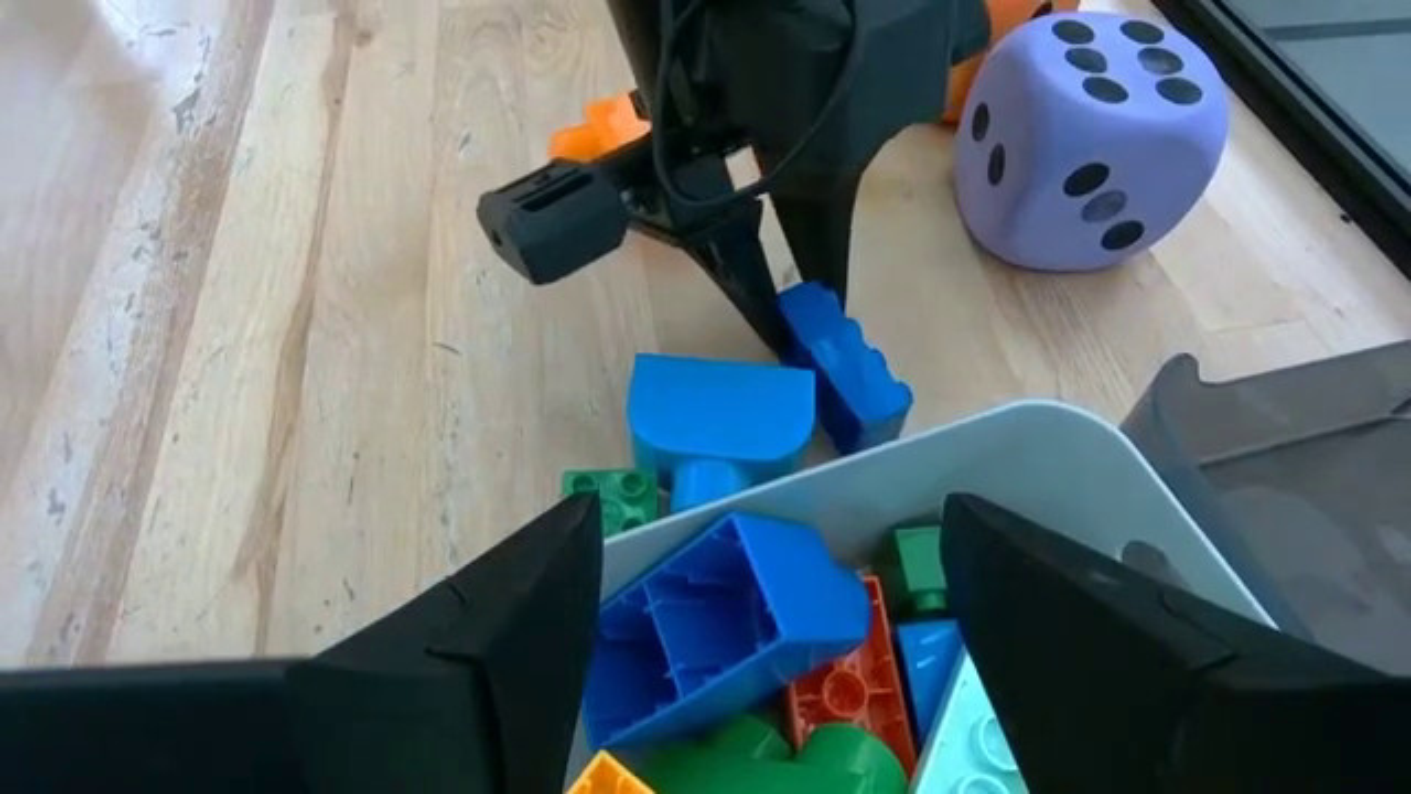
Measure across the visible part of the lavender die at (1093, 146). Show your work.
Physical size ≈ 10.1 cm
Opposite edges: (964, 106), (1208, 182)
Apparent size = √((1208 - 964)² + (182 - 106)²) = 256 px
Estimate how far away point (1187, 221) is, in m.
0.337
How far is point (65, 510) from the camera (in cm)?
24.1
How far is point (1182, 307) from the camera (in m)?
0.308
